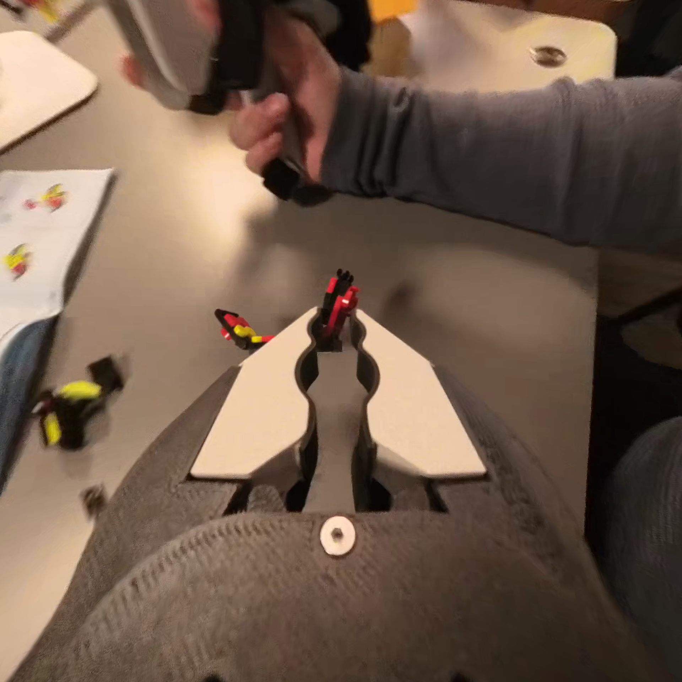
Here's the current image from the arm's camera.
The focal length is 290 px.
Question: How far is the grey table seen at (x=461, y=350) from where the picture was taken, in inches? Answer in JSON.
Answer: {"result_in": 7.7}

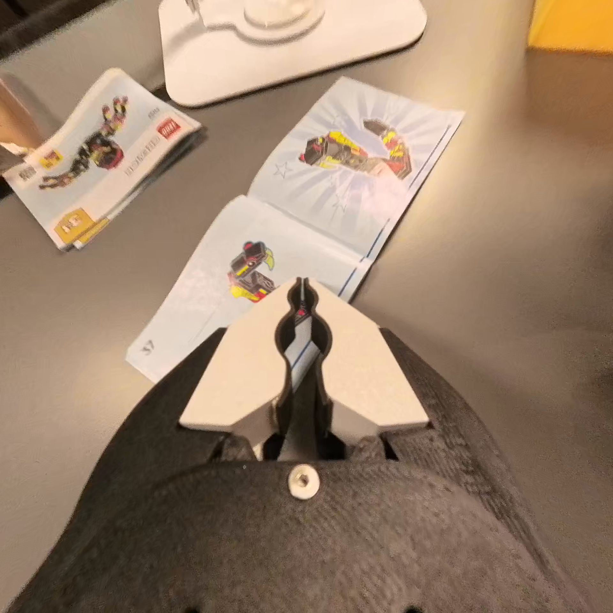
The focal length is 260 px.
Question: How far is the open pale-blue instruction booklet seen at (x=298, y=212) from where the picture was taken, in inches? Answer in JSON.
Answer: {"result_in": 6.9}

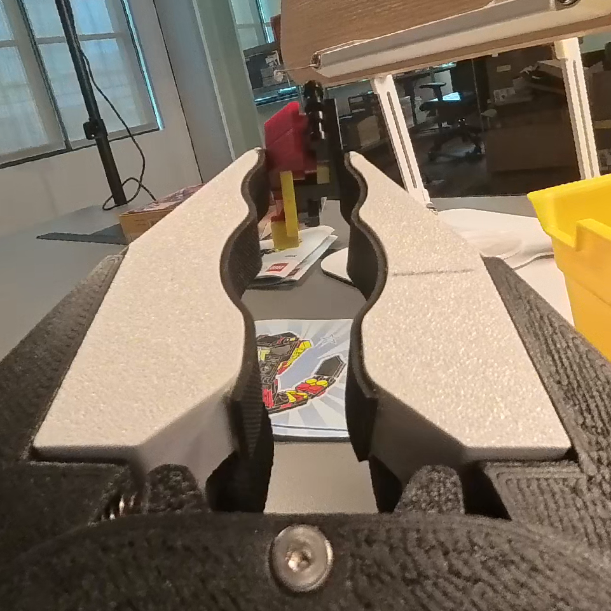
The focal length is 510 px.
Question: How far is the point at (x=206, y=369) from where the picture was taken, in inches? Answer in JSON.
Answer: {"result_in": 3.0}

